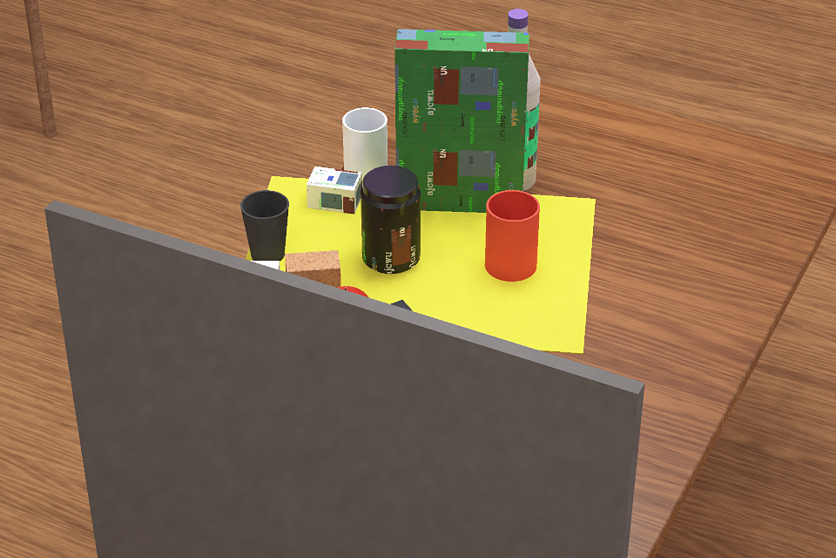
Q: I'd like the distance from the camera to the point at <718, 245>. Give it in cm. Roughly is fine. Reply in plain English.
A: Its depth is about 285cm.
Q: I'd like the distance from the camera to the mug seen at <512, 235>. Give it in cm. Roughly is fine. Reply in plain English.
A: Its depth is about 272cm.
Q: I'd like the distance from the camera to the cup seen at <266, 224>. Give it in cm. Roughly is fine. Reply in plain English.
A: Its depth is about 275cm.
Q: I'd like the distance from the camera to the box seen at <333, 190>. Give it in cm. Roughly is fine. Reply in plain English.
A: Its depth is about 289cm.
